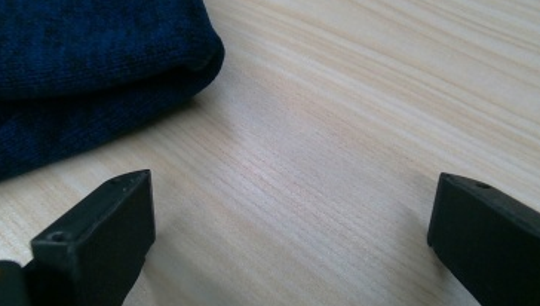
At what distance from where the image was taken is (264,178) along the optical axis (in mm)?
112

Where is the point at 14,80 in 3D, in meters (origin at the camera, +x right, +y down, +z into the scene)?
(-0.086, -0.024, 0.105)

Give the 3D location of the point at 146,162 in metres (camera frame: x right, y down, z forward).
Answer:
(-0.044, 0.003, 0.114)

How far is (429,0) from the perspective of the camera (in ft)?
0.523

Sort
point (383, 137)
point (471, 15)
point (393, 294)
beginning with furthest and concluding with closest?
point (471, 15) > point (383, 137) > point (393, 294)

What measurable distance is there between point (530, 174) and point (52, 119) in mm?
172

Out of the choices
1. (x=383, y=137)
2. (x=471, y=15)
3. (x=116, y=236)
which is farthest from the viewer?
(x=471, y=15)

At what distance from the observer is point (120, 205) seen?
6.3 centimetres

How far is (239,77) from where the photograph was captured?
0.133 metres

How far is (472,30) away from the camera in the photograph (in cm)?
15.0

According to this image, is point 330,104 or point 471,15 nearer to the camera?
point 330,104

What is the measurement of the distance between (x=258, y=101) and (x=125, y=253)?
0.079 m

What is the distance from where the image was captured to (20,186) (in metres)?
0.108

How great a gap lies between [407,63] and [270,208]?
87mm

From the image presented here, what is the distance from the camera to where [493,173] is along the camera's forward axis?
11.5 centimetres

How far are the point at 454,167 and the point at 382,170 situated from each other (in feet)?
0.086

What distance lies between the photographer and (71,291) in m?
0.050

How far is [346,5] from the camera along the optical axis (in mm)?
157

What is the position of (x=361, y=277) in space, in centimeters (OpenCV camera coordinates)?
(2.7, 3.7, 9.7)

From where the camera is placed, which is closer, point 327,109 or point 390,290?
point 390,290

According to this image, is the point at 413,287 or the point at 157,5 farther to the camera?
the point at 157,5

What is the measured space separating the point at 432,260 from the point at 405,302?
0.63 inches

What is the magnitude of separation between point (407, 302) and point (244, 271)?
1.91 inches
